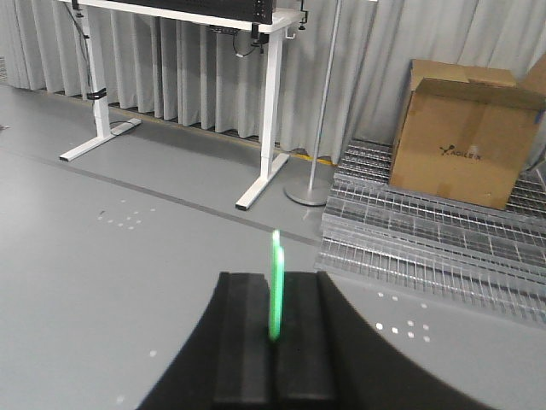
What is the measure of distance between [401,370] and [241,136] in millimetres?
2634

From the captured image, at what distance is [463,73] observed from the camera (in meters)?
2.019

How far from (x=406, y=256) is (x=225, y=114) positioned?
146.1cm

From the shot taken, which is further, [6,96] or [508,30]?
[6,96]

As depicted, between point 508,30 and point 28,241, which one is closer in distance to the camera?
point 28,241

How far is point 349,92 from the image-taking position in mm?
2310

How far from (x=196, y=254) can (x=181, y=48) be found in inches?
54.85

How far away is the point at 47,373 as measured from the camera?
3.958ft

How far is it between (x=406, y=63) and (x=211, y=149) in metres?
1.209

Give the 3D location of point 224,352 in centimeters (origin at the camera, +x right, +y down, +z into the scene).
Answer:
(-1.1, 3.5, 9.2)

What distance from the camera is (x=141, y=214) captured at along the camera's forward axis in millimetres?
1916

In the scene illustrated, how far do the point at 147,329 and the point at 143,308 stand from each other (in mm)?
92

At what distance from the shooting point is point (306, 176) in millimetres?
2360

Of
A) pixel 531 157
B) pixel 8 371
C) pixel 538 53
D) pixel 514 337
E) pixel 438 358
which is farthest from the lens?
pixel 531 157

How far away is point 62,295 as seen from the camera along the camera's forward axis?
1.464m

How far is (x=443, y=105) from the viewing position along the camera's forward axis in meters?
1.689

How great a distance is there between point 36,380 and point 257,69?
1868 millimetres

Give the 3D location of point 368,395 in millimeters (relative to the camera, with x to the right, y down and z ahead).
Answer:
(16, 35, 72)

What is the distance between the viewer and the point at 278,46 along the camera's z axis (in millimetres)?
1901

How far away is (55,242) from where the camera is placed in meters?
1.702

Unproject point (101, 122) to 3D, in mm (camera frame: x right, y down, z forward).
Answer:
(-1005, -397, 2465)

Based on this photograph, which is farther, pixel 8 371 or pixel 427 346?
pixel 427 346

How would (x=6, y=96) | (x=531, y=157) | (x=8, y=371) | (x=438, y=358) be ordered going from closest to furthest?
1. (x=8, y=371)
2. (x=438, y=358)
3. (x=531, y=157)
4. (x=6, y=96)
